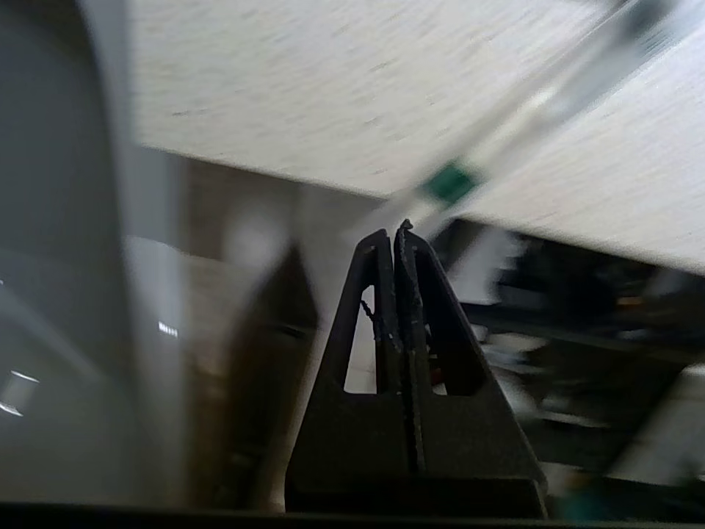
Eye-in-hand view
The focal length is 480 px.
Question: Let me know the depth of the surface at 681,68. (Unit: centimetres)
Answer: about 24.4 cm

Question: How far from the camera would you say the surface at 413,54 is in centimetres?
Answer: about 25.5 cm

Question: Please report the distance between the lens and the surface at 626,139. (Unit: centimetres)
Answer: about 26.5 cm

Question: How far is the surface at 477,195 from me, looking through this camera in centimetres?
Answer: about 29.1 cm

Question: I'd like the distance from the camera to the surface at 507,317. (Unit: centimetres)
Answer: about 37.0 cm

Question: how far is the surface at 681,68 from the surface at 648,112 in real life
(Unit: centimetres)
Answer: about 2.3 cm

